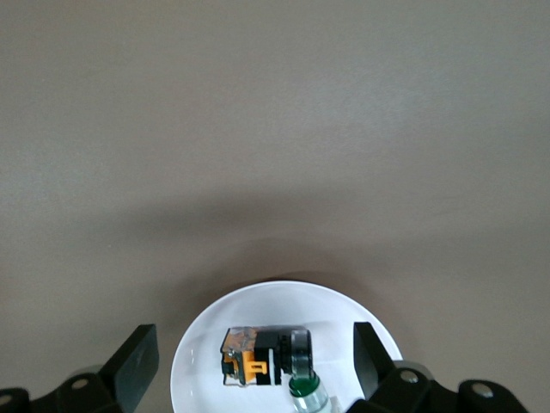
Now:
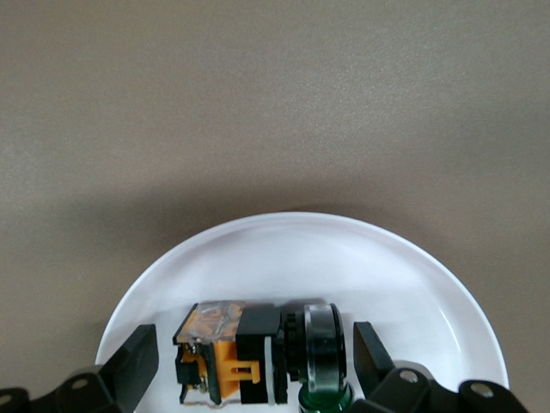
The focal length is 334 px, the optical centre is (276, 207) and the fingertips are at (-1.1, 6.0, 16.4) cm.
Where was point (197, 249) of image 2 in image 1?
[230, 297]
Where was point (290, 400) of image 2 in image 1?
[282, 383]
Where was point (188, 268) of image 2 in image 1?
[225, 308]
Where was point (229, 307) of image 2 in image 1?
[249, 331]
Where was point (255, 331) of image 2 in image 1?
[264, 345]
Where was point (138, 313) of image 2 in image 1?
[196, 333]
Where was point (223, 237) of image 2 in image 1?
[245, 291]
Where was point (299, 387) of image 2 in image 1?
[289, 378]
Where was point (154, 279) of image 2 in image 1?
[206, 314]
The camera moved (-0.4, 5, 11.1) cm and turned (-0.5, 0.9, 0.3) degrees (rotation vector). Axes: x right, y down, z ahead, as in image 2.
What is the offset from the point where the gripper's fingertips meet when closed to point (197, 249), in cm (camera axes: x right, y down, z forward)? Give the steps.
Same point in image 1: (230, 297)
Lens distortion: small
Corrected for the turn = (230, 297) rotated by (0.5, -0.9, -0.3) degrees = (225, 294)
Parallax in y = 294 − 249 = 45 px
Pixels from centre = 294 − 207 = 87 px
Depth = (focal length × move down − pixels from centre × move ahead) ÷ parallax = (334 × 5 − 87 × 11.1) ÷ 45 = (1670 − 965.7) ÷ 45 = 704.3 ÷ 45 = 15.7 cm
Right of the camera = (x − centre x) × depth ÷ focal length = (197 − 276) × 15.7 ÷ 334 = -3.7 cm
Down from the camera = (y − centre y) × depth ÷ focal length = (249 − 207) × 15.7 ÷ 334 = 2.0 cm
Offset = (right, down, depth) − fingertips = (-3.7, 2.0, 15.7) − (-1.1, 6.0, 16.4) = (-2.6, -4.0, -0.7) cm
Between the fingers? no
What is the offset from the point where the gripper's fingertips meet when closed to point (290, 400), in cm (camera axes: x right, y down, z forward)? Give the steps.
Same point in image 1: (282, 383)
Lens distortion: small, but there's too little parallax to triangulate reliably
Estimated depth ≈ 16.0 cm
Right of the camera = (x − centre x) × depth ÷ focal length = (290 − 276) × 16.0 ÷ 334 = 0.7 cm
Down from the camera = (y − centre y) × depth ÷ focal length = (400 − 207) × 16.0 ÷ 334 = 9.2 cm
Offset = (right, down, depth) − fingertips = (0.7, 9.2, 16.0) − (-1.1, 6.0, 16.4) = (1.8, 3.2, -0.4) cm
Between the fingers? no
